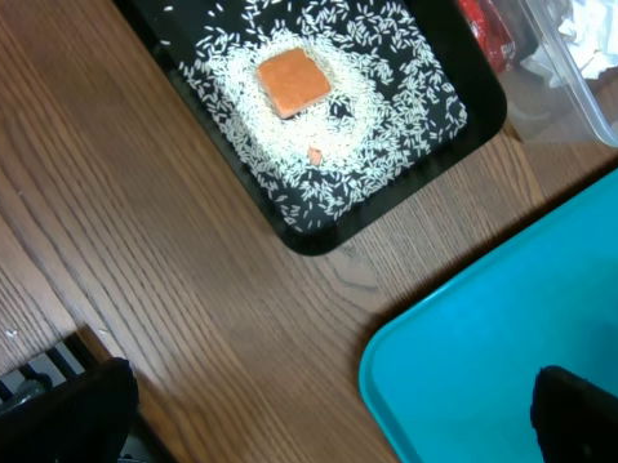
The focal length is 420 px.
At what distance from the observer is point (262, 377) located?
32.8 centimetres

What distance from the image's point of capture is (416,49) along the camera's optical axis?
31.2cm

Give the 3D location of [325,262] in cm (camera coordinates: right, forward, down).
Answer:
(1.4, 32.5, 2.4)

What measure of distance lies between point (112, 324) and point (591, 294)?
0.39 m

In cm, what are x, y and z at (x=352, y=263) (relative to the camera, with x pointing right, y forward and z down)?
(3.5, 32.7, 2.5)

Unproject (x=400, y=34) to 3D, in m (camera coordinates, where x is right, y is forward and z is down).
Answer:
(0.069, 0.309, -0.148)

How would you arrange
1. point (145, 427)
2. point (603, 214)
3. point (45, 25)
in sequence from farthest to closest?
point (603, 214) > point (145, 427) > point (45, 25)

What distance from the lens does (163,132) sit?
0.993 ft

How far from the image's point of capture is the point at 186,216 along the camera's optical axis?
31.0cm

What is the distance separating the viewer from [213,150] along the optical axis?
0.31 metres

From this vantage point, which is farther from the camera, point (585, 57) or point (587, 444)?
point (585, 57)

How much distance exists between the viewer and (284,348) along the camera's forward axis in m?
0.33

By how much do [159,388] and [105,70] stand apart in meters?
0.23

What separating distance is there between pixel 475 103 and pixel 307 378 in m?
0.25

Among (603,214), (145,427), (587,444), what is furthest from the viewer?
(603,214)

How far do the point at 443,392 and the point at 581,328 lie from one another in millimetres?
138

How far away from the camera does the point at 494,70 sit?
30.0cm

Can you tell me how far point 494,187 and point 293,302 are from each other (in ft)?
0.61

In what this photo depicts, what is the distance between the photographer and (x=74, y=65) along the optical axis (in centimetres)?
29.2

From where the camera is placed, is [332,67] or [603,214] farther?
[603,214]

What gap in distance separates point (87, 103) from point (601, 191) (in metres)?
0.41

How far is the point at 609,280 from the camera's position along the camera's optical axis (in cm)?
35.3

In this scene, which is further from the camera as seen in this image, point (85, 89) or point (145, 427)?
point (145, 427)
